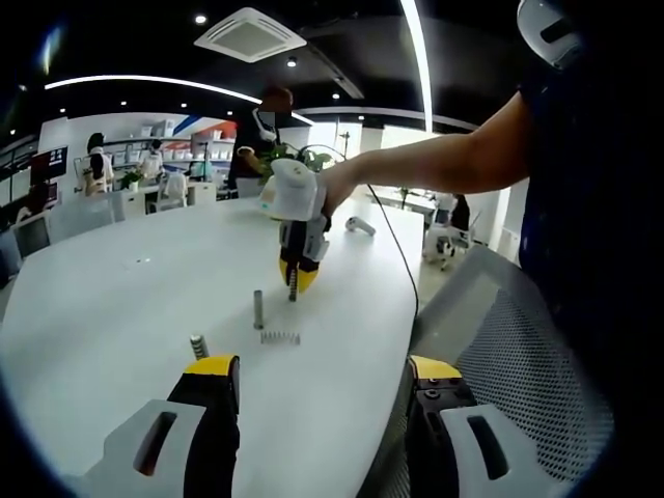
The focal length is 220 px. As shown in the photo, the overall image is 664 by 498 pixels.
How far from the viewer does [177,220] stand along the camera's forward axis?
775 millimetres

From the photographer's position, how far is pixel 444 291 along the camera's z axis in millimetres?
328

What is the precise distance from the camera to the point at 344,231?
853 millimetres

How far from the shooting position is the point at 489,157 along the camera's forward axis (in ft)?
0.70

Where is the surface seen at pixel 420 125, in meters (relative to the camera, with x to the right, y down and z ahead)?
(2.186, -3.160, 4.267)

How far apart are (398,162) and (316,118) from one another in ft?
20.09

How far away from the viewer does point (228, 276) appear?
408 millimetres

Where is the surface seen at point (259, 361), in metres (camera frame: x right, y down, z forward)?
(-0.083, 0.125, 0.230)

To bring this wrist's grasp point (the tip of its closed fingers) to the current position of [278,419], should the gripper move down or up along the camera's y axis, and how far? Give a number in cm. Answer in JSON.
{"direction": "down", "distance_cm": 9.7}

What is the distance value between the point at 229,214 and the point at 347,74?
396.6cm

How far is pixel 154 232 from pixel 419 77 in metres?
4.32

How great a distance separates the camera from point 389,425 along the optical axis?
166 mm

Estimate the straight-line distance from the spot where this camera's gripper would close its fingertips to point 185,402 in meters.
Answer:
0.08

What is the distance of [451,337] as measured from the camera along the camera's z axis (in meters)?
0.24

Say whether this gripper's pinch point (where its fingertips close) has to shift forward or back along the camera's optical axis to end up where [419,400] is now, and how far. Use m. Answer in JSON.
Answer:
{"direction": "back", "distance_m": 0.047}

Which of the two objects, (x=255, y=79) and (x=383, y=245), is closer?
(x=383, y=245)

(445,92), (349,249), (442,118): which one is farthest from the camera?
(442,118)

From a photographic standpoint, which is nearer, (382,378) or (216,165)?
(382,378)

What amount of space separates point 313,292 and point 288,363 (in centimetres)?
17.8

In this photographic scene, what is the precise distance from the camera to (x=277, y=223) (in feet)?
2.84

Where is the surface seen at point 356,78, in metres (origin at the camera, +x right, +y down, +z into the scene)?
(0.517, -3.460, 3.207)

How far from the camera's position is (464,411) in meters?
0.05

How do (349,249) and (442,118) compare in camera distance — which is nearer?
(349,249)

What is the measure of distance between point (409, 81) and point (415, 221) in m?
3.54

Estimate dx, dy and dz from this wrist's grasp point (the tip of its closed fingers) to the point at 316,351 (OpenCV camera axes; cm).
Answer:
(-2.0, 6.3, 14.7)

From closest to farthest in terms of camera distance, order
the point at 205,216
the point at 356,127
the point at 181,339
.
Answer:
the point at 181,339, the point at 205,216, the point at 356,127

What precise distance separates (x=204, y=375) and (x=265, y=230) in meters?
0.70
